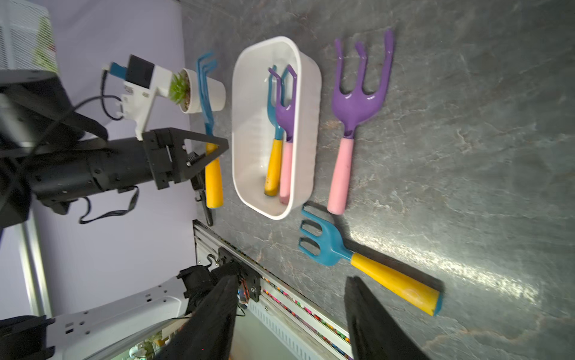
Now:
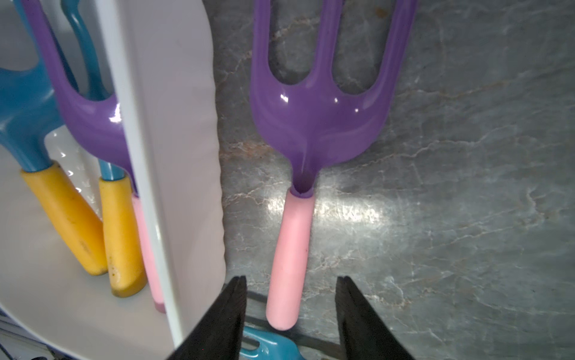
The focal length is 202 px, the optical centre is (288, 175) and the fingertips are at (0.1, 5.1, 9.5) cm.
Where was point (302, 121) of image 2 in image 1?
[349, 107]
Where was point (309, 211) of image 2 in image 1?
[349, 146]
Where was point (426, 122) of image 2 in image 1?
[402, 103]
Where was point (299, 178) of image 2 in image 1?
[346, 131]
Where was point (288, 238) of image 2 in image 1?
[340, 159]
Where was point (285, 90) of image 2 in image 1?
[343, 96]
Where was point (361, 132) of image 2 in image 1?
[373, 107]
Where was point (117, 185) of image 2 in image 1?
[279, 142]
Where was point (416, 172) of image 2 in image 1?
[400, 127]
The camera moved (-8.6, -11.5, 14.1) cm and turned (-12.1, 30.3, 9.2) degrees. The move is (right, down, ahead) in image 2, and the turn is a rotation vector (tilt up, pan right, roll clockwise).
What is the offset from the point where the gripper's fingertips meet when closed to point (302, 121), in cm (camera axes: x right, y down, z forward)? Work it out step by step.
Same point in image 1: (349, 107)
Lens distortion: small
With the camera's turn undone = (349, 107) rotated by (12.1, -30.3, -9.2) degrees = (223, 54)
Disparity in x = 223 - 302 = -79 px
Pixels from centre = 223 - 288 = -65 px
Depth = (focal length × move right - pixels from centre × move ahead) / disparity = (202 × (-8.6) - (-65) × 14.1) / (-79) = (-1737.2 - (-916.5)) / (-79) = -820.7 / (-79) = 10.4 cm
Right of the camera ≈ 0.7 cm
Down from the camera ≈ -2.6 cm
From the fingertips = (right, down, depth) - fingertips = (0.7, -2.6, 10.4) - (0.1, 5.1, 9.5) = (0.6, -7.7, 0.9) cm
Between the fingers? no
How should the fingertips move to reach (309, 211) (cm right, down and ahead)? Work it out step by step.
Same point in image 1: (349, 146)
Lens distortion: small
With the camera's turn undone = (349, 146) rotated by (12.1, -30.3, -9.2) degrees = (230, 99)
Disparity in y = 99 - 211 = -112 px
Pixels from centre = 99 - 175 = -76 px
Depth = (focal length × move down - pixels from centre × move ahead) / disparity = (202 × (-11.5) - (-76) × 14.1) / (-112) = (-2323 - (-1071.6)) / (-112) = -1251.4 / (-112) = 11.2 cm
Right of the camera = (x - centre x) × depth / focal length = (309 - 288) × 11.2 / 202 = 1.2 cm
Down from the camera = (y - centre y) × depth / focal length = (211 - 175) × 11.2 / 202 = 2.0 cm
From the fingertips = (right, down, depth) - fingertips = (1.2, 2.0, 11.2) - (0.1, 5.1, 9.5) = (1.1, -3.1, 1.7) cm
Between the fingers? no
